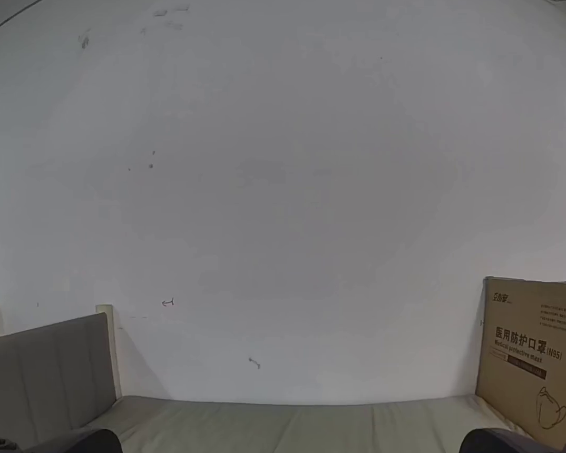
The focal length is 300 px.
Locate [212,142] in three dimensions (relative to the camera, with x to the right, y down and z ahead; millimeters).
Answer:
(-271, -333, 1132)

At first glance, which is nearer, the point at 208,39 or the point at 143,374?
the point at 143,374

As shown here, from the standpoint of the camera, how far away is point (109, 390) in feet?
2.932

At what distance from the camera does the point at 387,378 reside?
96.5 centimetres

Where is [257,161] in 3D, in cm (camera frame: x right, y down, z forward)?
(-9.4, -24.3, 111.0)

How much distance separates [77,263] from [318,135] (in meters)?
1.109

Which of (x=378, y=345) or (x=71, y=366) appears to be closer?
(x=71, y=366)

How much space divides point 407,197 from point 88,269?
1.302 m

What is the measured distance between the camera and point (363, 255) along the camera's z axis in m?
1.040

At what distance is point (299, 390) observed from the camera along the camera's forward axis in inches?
38.33

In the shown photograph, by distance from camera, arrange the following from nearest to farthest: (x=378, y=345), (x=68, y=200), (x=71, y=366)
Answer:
(x=71, y=366), (x=378, y=345), (x=68, y=200)

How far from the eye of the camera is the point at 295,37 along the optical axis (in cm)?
120.0

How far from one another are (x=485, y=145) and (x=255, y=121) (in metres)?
0.957

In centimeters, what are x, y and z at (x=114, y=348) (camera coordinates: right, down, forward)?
(-68.4, 45.5, 100.2)

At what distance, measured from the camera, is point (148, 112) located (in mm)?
1172

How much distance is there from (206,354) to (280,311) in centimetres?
32.5

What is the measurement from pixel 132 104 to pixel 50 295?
92.7cm

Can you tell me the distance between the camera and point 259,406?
3.094 feet

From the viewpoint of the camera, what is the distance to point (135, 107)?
1182mm

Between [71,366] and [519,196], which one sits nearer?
[71,366]

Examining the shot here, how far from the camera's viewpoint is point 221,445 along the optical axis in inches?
26.08

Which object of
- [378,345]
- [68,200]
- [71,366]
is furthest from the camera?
[68,200]

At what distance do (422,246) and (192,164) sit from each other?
918 millimetres
